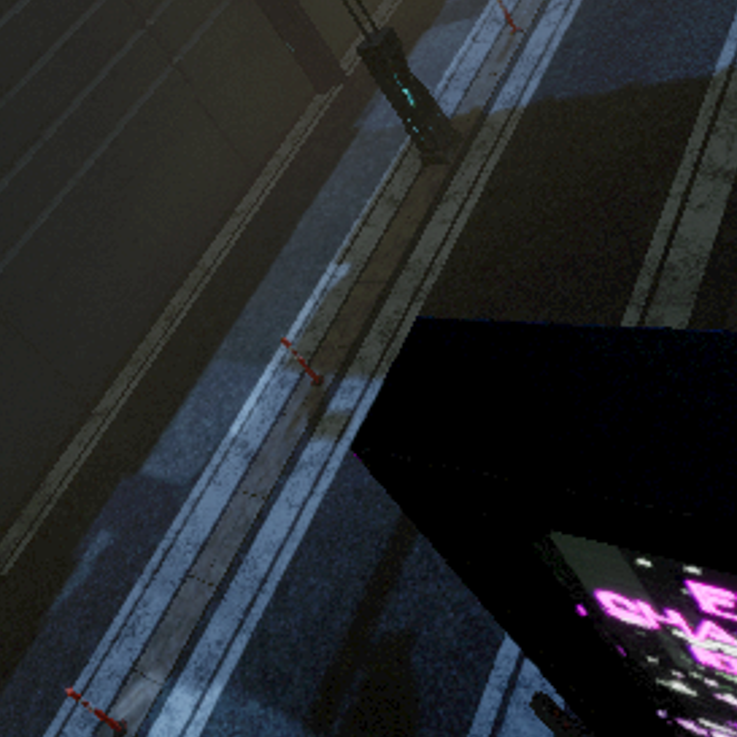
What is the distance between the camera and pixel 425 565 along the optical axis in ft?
32.8

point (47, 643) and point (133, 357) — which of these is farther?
point (133, 357)

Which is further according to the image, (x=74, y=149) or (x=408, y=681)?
(x=74, y=149)

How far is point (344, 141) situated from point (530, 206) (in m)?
5.26

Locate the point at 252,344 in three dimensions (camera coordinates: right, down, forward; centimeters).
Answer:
(-192, -44, 1402)

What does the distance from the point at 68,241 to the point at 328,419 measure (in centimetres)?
580

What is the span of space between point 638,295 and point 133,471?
759cm

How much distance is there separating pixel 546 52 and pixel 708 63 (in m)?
3.07

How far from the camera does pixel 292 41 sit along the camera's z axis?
17.7 meters

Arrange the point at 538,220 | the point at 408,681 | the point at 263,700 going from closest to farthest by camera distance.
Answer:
the point at 408,681 < the point at 263,700 < the point at 538,220

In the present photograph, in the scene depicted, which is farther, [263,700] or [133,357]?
[133,357]

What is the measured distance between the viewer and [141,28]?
1535 cm

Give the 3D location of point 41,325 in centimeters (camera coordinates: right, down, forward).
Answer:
(-563, -72, 1427)

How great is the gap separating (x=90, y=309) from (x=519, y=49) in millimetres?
9108

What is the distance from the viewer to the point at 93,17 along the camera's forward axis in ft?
46.5

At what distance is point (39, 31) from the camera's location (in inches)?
527

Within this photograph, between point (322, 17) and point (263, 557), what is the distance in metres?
13.0

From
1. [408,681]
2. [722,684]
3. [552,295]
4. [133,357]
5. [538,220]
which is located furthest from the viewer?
[133,357]

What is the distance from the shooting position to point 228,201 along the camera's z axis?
17.3 metres

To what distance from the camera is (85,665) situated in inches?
449

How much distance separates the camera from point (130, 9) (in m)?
15.0

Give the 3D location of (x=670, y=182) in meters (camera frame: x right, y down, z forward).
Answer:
(3.77, -2.49, 11.80)

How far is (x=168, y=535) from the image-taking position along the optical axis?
12155 mm
